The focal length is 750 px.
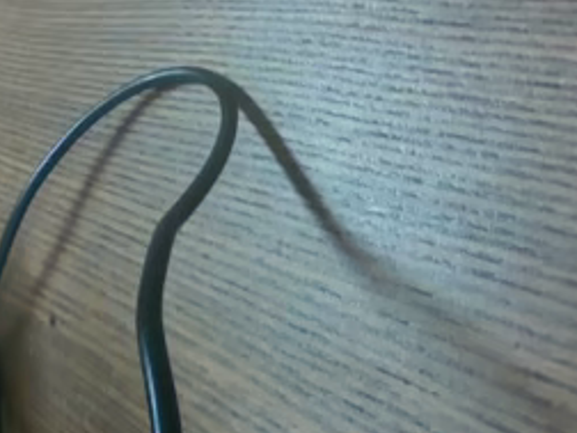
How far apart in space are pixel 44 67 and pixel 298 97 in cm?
10.0

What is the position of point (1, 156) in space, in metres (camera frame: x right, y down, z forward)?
(-0.090, -0.019, 0.223)

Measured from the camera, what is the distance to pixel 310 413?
0.453 ft

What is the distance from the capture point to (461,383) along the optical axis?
12.2cm

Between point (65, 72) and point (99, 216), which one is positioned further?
point (65, 72)

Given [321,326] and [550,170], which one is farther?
[321,326]

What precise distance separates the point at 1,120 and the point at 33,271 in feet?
0.18

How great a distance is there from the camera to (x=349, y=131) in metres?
0.14

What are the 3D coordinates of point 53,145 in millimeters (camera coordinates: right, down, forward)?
(-67, -20, 206)

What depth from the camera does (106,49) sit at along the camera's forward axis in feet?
0.65

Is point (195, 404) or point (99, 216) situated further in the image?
point (99, 216)

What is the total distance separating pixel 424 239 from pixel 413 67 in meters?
0.03

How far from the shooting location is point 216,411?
152 mm

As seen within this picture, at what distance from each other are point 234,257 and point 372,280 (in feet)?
0.11

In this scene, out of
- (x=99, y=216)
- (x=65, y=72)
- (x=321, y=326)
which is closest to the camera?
(x=321, y=326)

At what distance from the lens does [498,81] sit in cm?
12.7

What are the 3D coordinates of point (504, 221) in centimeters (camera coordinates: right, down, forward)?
(3.3, 0.1, 12.2)

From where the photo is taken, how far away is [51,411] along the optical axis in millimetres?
186

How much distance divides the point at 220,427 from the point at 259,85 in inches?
2.81

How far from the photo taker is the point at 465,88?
0.428ft

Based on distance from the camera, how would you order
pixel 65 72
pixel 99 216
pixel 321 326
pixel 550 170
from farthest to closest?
pixel 65 72, pixel 99 216, pixel 321 326, pixel 550 170

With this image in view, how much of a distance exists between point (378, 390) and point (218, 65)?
80 millimetres

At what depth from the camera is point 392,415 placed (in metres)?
0.13
